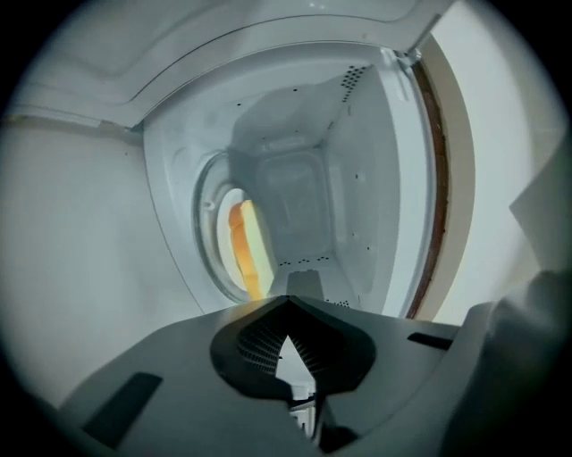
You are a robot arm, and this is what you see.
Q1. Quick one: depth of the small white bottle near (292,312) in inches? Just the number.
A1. no small white bottle in view

Q2. Point to a plate, then give the depth in inches.
A2. (222,224), 6.4 in

Q3. Find the food and give the pixel.
A3. (243,251)

